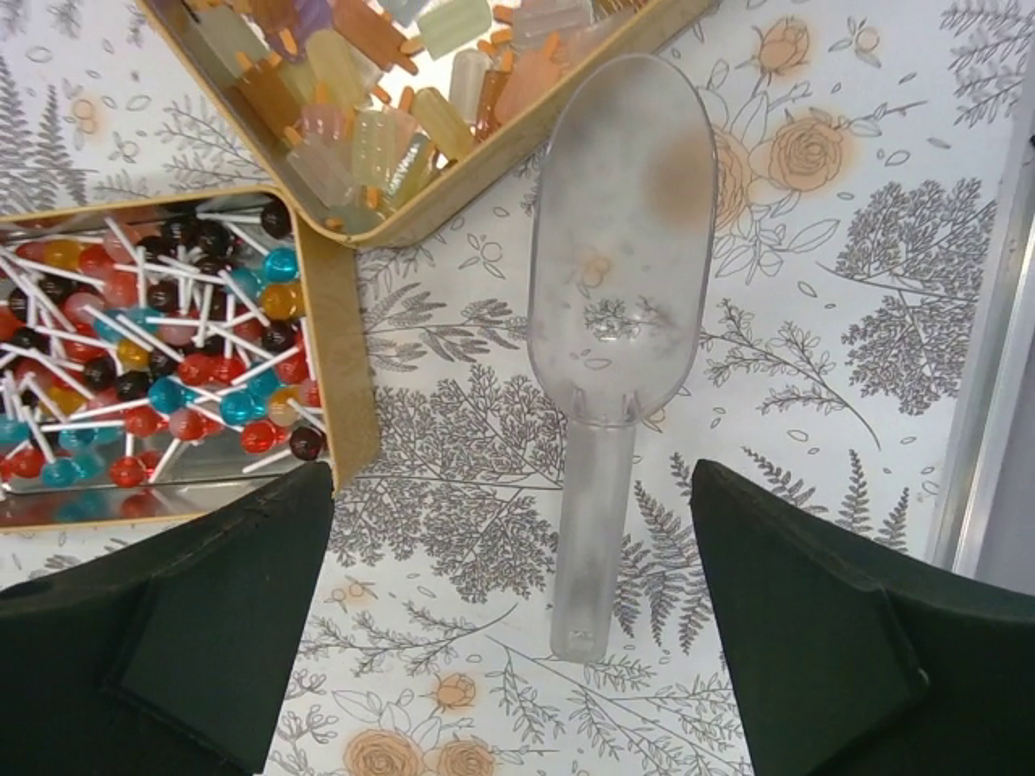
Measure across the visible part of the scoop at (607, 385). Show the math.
True size ≈ 23.6 cm
Edge pixels: (580, 662), (641, 55)
Size in the image = √((641 - 580)² + (662 - 55)²) = 610 px
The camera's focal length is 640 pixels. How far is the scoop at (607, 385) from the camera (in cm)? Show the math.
Distance = focal length · true size / size in the image = 640 · 23.6 / 610 = 24.8 cm
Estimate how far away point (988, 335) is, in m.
0.25
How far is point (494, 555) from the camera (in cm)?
28.3
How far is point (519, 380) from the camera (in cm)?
26.7
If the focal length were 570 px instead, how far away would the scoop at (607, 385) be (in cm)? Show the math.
Distance = focal length · true size / size in the image = 570 · 23.6 / 610 = 22.1 cm
